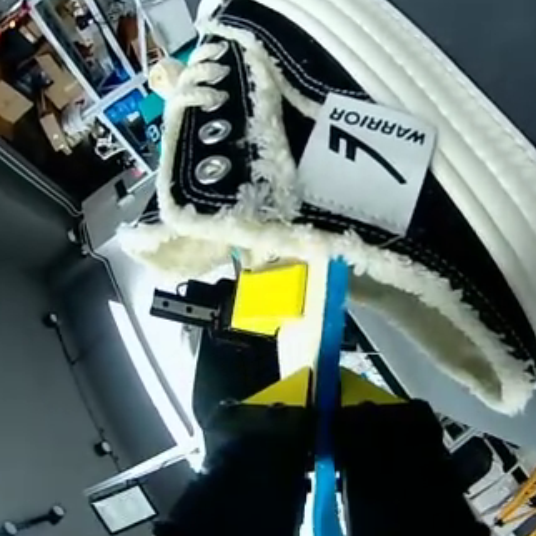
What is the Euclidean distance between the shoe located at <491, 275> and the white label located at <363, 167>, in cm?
Best guess: 4.8 centimeters.
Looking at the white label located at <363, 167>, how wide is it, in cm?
Approximately 3.5 centimeters.
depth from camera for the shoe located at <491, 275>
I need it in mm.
I'd estimate 89 millimeters.
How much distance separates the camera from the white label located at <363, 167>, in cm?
The white label located at <363, 167> sits about 9.6 centimeters away.
